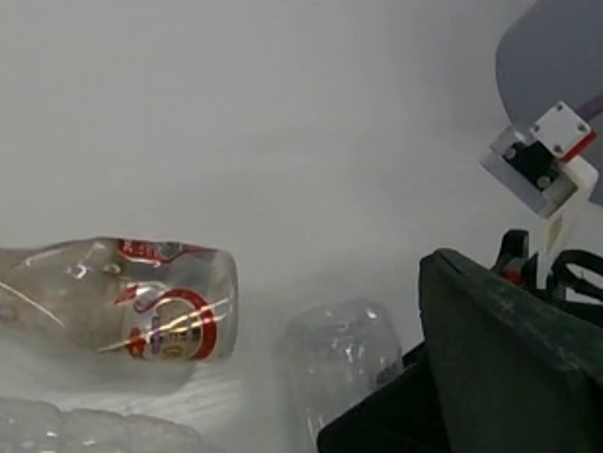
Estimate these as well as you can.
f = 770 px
Seen from the camera, the surface at x=120, y=293 lies at a depth of 0.365 metres.
Seen from the camera, the surface at x=168, y=79 lies at a depth of 0.479 metres.
Seen from the camera, the surface at x=473, y=186 lies at a depth of 0.574 metres.
Seen from the camera, the surface at x=412, y=227 lies at a depth of 0.528 metres.
